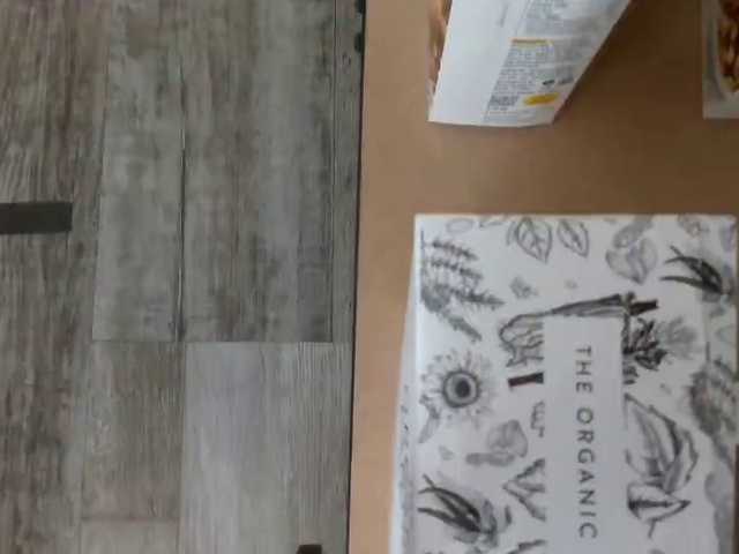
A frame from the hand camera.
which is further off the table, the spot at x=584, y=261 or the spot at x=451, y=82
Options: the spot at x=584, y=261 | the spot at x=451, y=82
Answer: the spot at x=584, y=261
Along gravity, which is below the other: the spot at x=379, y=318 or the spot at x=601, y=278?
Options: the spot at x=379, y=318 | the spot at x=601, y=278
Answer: the spot at x=379, y=318
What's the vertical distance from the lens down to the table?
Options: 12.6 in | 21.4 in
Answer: 12.6 in
